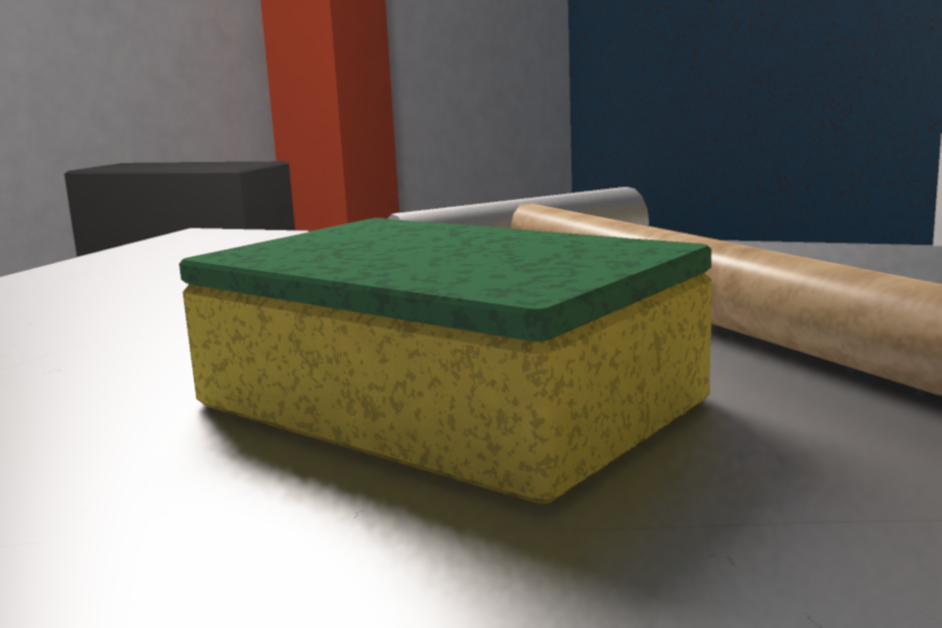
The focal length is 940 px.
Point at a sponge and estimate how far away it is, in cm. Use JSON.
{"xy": [456, 344], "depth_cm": 17.6}
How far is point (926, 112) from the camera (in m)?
3.063
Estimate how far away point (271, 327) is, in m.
0.210
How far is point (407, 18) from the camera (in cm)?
337.9
